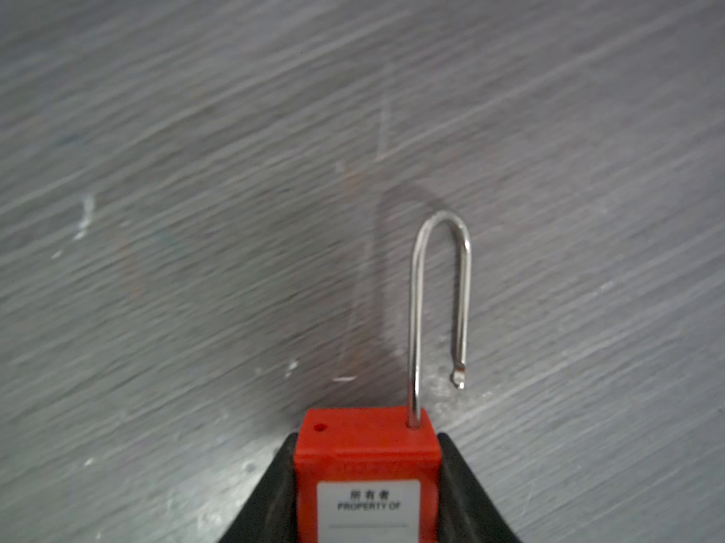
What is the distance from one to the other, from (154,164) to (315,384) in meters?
0.080

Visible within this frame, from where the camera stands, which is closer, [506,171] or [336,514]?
[336,514]

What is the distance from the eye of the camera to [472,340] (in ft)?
0.353

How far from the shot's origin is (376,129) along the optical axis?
9.6 centimetres

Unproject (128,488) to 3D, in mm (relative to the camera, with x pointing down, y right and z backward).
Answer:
(67, -77, -100)

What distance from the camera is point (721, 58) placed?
10.5 cm

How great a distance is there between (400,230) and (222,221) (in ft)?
0.182

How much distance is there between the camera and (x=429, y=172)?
0.099 meters

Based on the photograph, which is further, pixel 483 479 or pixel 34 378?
pixel 483 479

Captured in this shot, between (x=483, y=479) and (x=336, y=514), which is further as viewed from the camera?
(x=483, y=479)

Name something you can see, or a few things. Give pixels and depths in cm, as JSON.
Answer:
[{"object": "red padlock", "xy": [367, 493], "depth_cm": 7.7}]

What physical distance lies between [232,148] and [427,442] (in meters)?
0.096

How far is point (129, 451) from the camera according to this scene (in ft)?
0.325

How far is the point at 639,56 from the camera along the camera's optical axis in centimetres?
10.2

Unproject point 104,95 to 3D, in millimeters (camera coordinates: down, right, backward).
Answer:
(-46, -72, -87)

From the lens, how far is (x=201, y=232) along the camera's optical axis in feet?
0.307

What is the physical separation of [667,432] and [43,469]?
227 millimetres

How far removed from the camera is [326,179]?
3.77 inches
